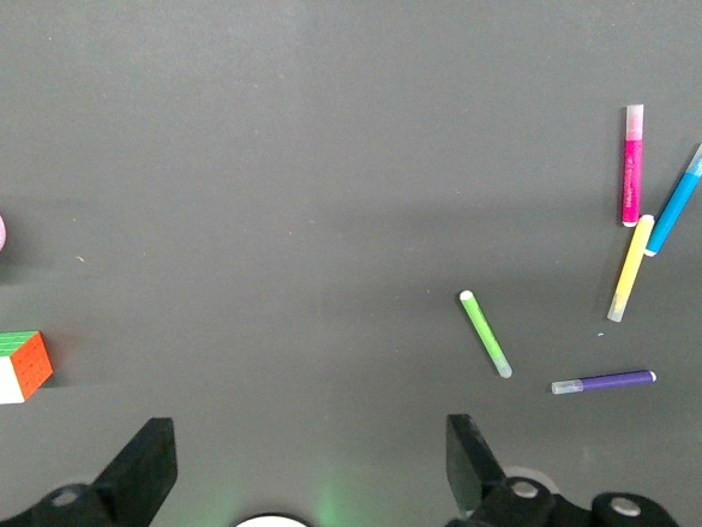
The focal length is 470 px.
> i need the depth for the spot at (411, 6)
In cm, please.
It's about 45.1 centimeters away.
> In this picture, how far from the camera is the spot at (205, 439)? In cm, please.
It's roughly 61.1 centimeters from the lens.
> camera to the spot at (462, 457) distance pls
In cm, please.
12.9 centimeters from the camera.
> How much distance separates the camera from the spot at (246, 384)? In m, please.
0.585 meters from the camera.
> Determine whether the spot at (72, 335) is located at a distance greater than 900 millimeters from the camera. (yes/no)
no
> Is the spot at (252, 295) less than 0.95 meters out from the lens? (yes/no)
yes
